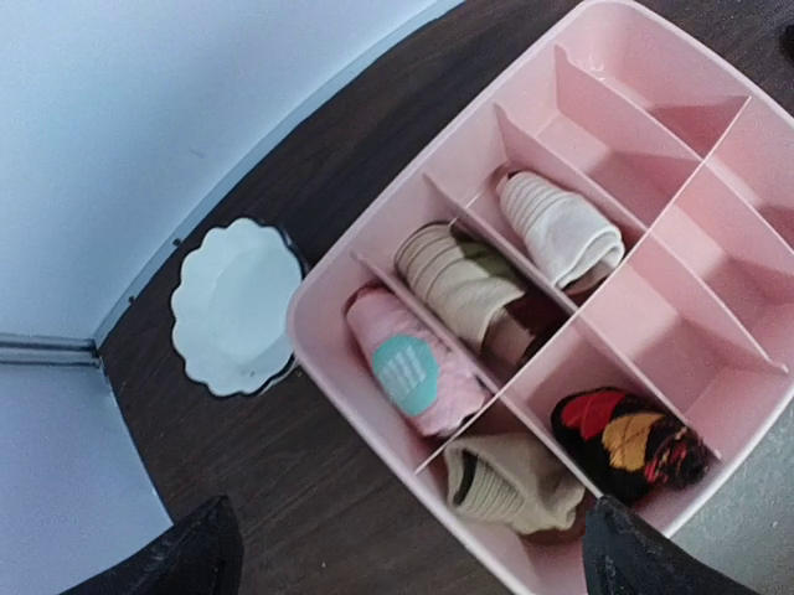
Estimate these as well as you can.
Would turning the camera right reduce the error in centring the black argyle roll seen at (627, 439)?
Yes
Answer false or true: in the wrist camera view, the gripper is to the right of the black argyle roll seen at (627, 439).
False
